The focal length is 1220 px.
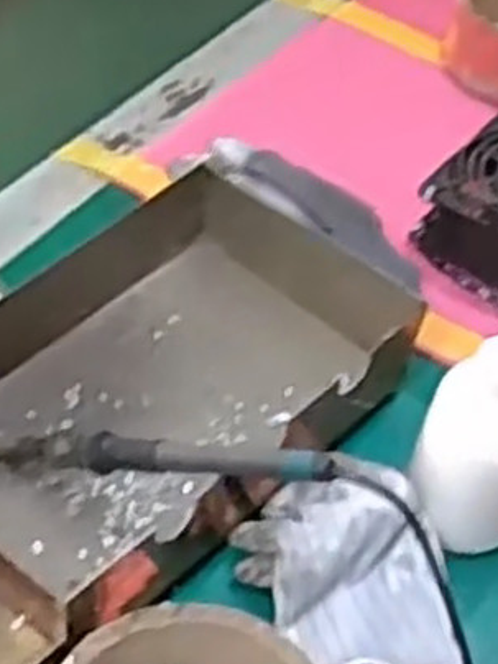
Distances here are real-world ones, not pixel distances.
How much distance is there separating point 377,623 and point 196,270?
256mm

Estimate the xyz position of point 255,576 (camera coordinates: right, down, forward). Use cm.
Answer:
(0.3, 12.1, 59.4)

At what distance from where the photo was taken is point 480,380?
23.09 inches

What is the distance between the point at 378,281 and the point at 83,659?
28.4 centimetres

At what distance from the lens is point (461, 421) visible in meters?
0.598

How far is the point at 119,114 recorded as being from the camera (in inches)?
35.03

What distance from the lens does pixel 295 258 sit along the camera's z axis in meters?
0.717

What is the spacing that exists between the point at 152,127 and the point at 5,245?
17.0cm

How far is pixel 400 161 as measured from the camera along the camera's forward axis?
85.9 centimetres

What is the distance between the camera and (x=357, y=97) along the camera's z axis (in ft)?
2.965

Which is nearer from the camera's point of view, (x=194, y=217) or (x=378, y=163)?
(x=194, y=217)

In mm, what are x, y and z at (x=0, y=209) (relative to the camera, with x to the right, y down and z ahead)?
(-159, -78, 794)

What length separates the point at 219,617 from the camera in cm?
53.3

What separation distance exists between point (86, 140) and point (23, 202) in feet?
0.276

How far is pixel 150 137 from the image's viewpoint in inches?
33.59

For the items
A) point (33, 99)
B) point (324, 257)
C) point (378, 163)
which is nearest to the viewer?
point (324, 257)

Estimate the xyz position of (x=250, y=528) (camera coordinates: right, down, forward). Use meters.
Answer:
(0.001, 0.098, 0.600)

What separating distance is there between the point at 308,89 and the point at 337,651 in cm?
47.1

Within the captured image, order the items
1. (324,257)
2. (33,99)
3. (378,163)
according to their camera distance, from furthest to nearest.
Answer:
1. (33,99)
2. (378,163)
3. (324,257)

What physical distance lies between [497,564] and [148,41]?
568 millimetres

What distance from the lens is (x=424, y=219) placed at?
793 mm
